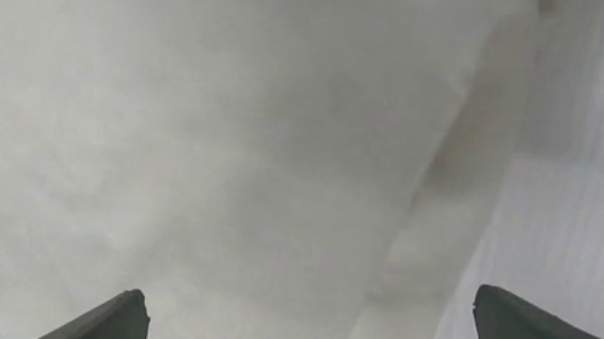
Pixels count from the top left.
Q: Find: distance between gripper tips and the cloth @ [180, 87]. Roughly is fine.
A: 11 centimetres
